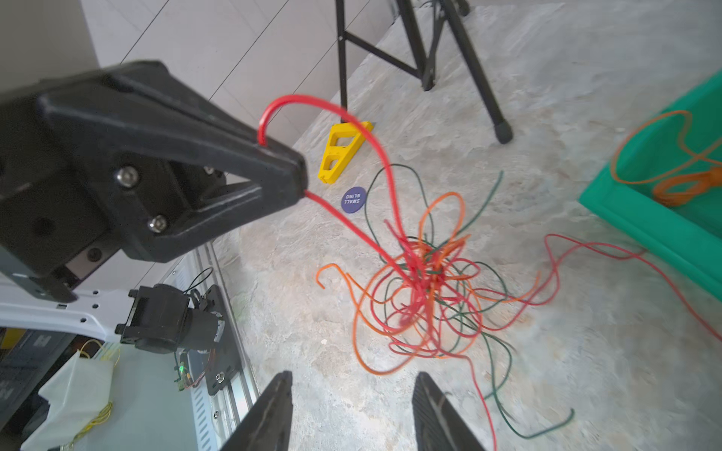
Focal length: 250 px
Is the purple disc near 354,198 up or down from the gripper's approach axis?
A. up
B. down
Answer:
B
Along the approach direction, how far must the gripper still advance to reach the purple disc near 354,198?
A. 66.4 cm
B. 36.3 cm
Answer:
B
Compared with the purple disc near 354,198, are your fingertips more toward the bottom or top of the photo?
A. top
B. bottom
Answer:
B
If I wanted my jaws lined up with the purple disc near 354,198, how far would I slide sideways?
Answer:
right: 0.5 cm
